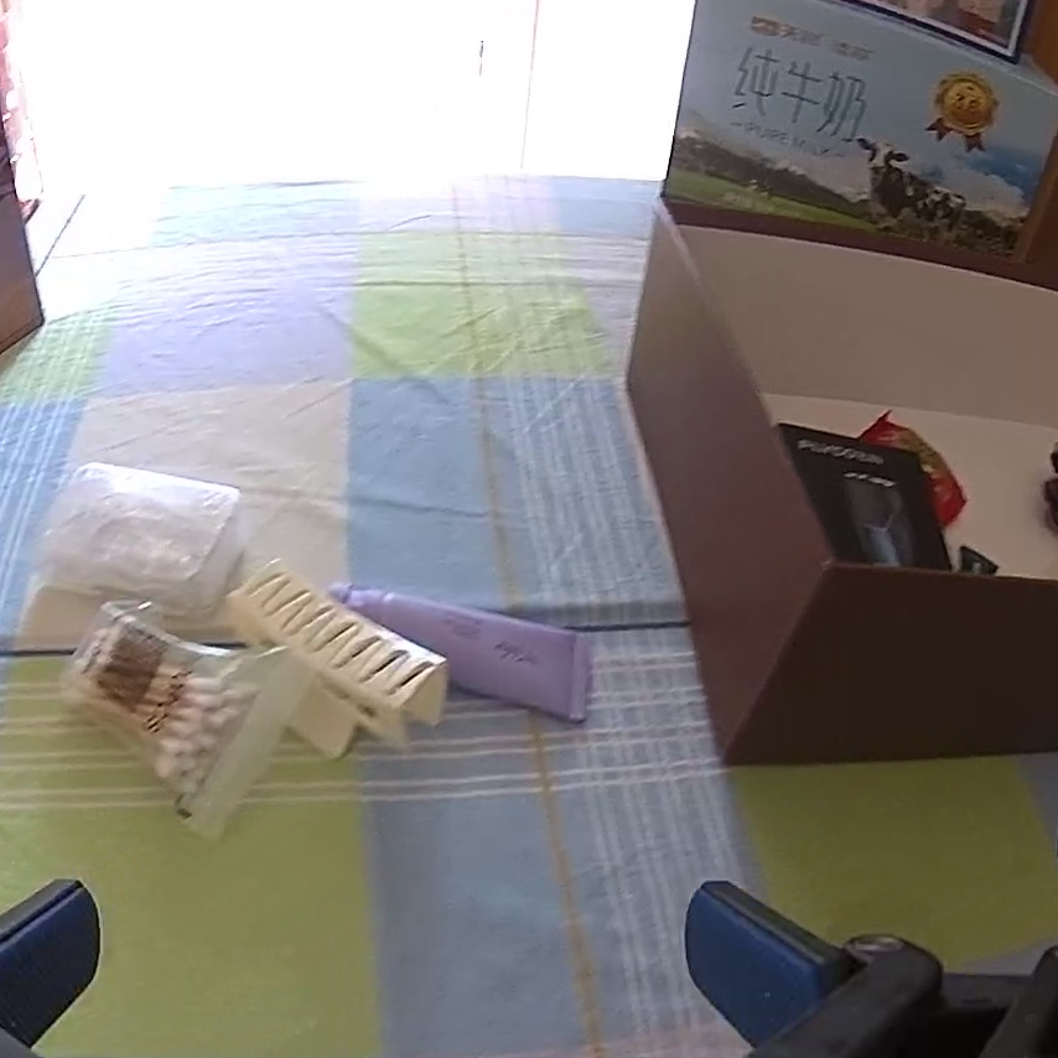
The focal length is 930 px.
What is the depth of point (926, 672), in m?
0.296
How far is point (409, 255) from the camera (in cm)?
57.4
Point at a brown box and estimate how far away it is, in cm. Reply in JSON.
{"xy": [766, 321], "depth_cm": 45.0}
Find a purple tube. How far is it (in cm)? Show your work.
Position in the image: (524, 663)
Endpoints: (354, 611), (590, 681)
Size in pixels = √((590 − 354)² + (681 − 611)²) = 246 px
Physical size ≈ 10.1 cm
Distance from the camera = focal length × physical size / size in pixels = 930 × 10.1 / 246 = 38.2 cm
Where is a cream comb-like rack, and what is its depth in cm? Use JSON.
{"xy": [373, 679], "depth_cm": 32.5}
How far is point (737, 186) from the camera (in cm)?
58.4
